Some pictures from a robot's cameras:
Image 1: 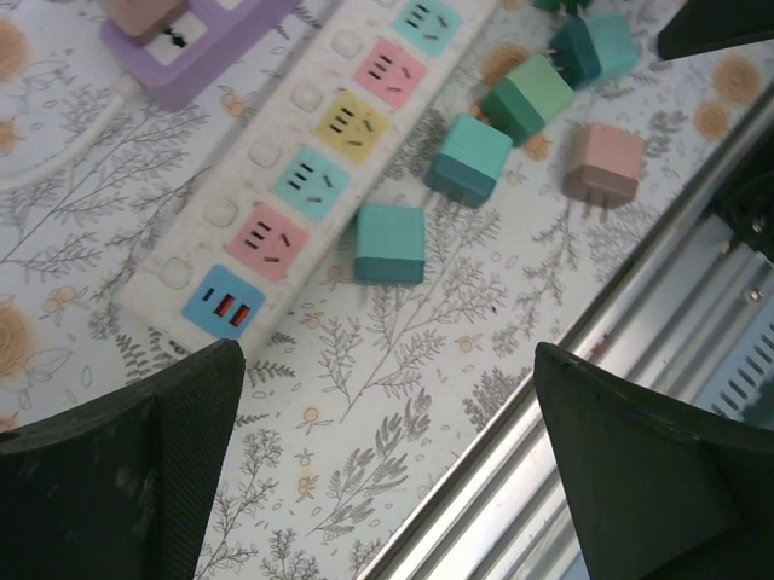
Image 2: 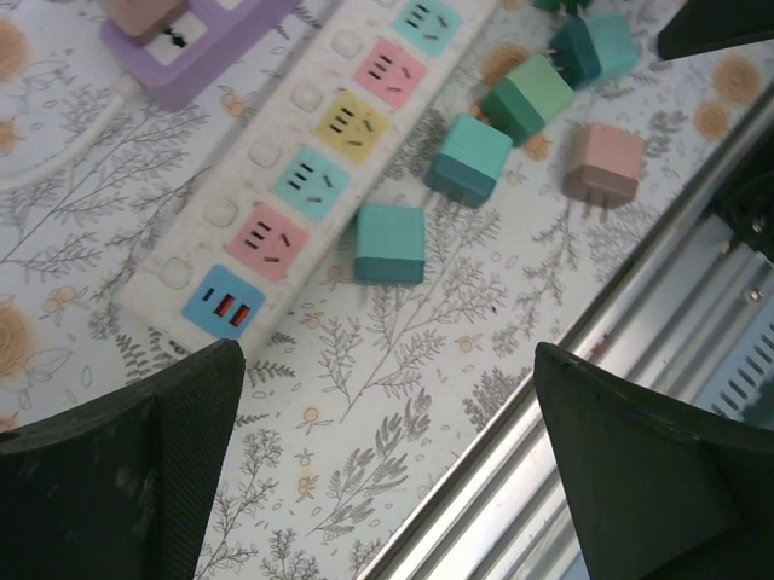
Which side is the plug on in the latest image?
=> right
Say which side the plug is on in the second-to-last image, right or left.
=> right
